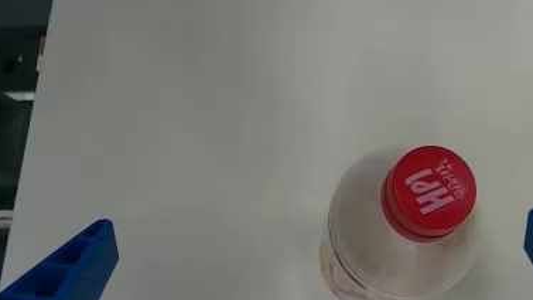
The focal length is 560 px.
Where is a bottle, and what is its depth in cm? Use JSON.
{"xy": [385, 229], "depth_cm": 21.8}
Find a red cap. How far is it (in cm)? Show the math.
Pixel: (424, 193)
Endpoints: (394, 227), (461, 160)
Span in pixels = √((461 − 394)² + (227 − 160)²) = 95 px
Actual span ≈ 3.4 cm
Depth = focal length × actual span ÷ span in pixels = 560 × 3.4 ÷ 95 = 20.0 cm
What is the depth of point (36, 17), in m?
1.292
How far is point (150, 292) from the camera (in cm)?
36.7
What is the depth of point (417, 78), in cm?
45.0
